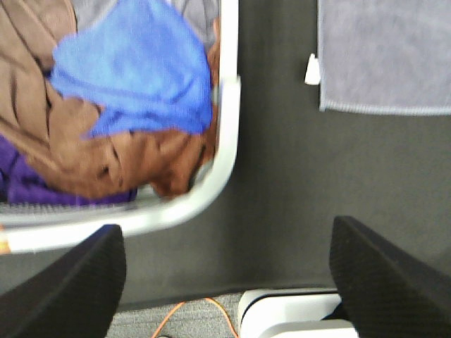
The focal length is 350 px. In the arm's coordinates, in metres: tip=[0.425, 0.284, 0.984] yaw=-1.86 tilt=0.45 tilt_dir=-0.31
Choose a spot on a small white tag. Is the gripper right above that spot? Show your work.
Small white tag: pixel (312, 74)
Going straight down, the gripper lands at: (215, 204)
Gap right in the image ≈ 0.105 m
Gap up in the image ≈ 0.145 m
Image right, in the arm's axes = (cos(yaw), sin(yaw)) = (cos(-1.86), sin(-1.86)) = (-0.285, -0.958)
Image up, in the arm's axes = (-sin(yaw), cos(yaw)) = (0.958, -0.285)
Move = gap right × image right + gap up × image up = 0.105 × (-0.285, -0.958) + 0.145 × (0.958, -0.285) = (0.109, -0.142) m
Target = tip + move = (0.425, 0.284) + (0.109, -0.142) = (0.534, 0.142) m
Distance to move = √(0.109² + (-0.142)²) = 0.179 m
Lined up (within 0.02 m)? 0.179 ≥ 0.02, so no
